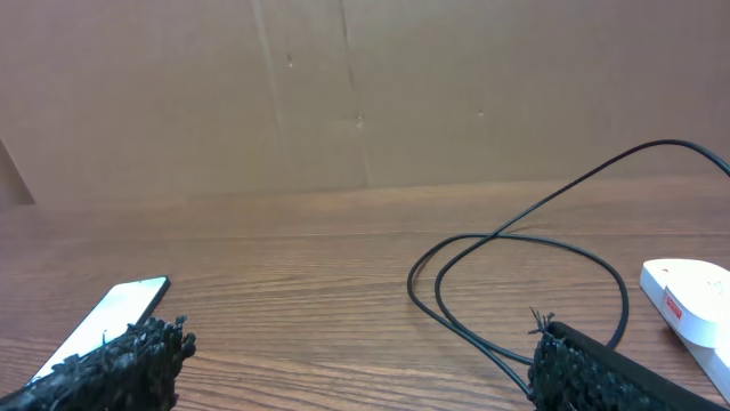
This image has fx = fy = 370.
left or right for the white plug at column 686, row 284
Right, I think.
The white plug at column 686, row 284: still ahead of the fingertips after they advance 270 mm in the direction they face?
no
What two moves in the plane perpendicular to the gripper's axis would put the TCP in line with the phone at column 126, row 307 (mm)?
Shift 271 mm left and 210 mm down.
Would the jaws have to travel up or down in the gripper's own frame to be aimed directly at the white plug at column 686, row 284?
Shift down.
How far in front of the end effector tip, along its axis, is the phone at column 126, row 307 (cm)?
Estimated 26 cm.
